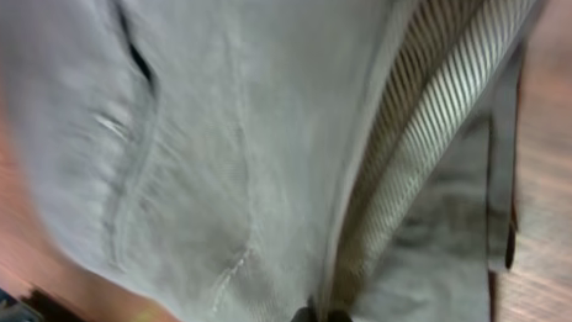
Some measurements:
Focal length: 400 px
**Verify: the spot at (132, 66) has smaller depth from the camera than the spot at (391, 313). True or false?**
false

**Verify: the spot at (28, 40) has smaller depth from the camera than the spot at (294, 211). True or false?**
false

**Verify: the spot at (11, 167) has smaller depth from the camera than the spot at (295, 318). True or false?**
false

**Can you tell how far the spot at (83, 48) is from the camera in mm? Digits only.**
278

